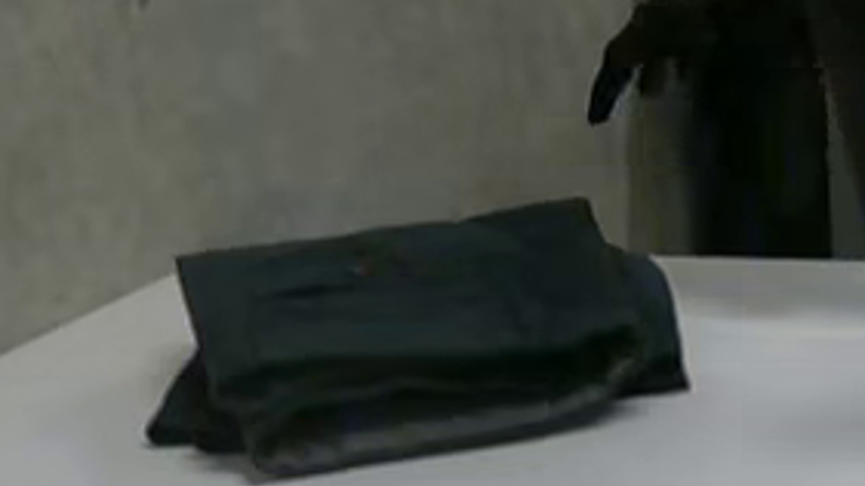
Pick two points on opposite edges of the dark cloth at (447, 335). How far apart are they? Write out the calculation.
Actual size ~ 25.1 cm
Opposite edges: (183, 374), (673, 303)
Size in pixels = sqrt((673 - 183)**2 + (374 - 303)**2) = 495 px
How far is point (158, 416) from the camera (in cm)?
61.6
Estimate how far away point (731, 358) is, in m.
0.603
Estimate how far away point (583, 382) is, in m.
0.547
